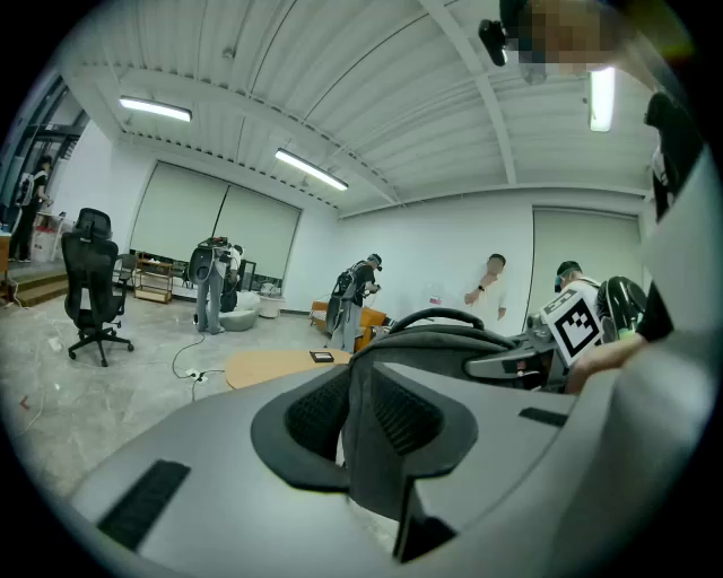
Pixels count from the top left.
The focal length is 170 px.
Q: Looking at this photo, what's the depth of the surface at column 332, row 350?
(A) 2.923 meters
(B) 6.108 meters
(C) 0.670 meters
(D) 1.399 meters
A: D
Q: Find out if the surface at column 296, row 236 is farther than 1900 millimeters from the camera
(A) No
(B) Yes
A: B
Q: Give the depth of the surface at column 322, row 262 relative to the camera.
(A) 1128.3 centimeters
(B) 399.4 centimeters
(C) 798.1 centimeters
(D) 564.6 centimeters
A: B
